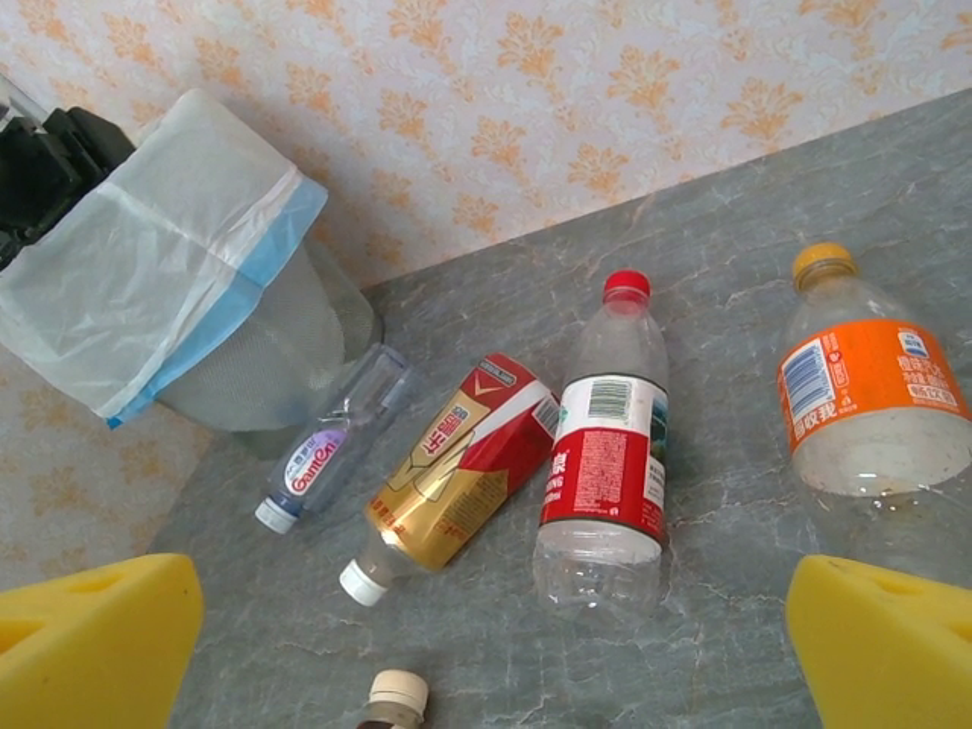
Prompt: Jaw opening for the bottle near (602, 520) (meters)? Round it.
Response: 0.06 meters

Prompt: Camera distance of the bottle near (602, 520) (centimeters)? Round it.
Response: 29 centimeters

